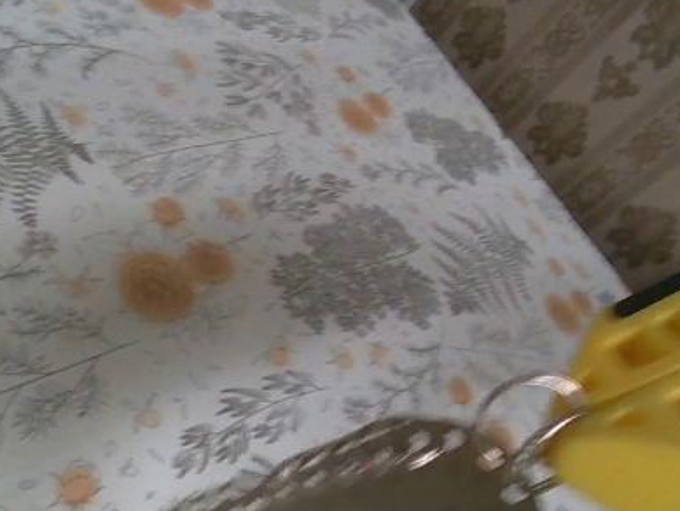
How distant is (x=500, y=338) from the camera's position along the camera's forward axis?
20.28 inches

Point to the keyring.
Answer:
(422, 454)

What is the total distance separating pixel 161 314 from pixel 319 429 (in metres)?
0.106

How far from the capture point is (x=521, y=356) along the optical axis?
517mm

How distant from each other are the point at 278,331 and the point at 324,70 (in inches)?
11.47

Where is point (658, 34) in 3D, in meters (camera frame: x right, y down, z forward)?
(0.299, -0.207, 0.694)

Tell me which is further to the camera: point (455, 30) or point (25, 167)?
point (455, 30)

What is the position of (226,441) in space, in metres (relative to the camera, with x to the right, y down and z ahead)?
(-0.056, 0.092, 0.328)

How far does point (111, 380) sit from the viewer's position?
0.311 meters

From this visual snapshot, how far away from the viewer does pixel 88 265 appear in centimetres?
34.3

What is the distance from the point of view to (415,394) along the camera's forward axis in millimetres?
427

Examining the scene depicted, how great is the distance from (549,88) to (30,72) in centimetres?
55.1

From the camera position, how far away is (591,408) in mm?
148

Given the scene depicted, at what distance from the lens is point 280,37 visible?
1.945ft

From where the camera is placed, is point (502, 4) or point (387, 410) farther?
point (502, 4)

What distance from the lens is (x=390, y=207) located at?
1.754 feet

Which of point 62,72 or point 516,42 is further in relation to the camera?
point 516,42

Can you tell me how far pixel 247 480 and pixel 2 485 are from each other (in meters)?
0.114
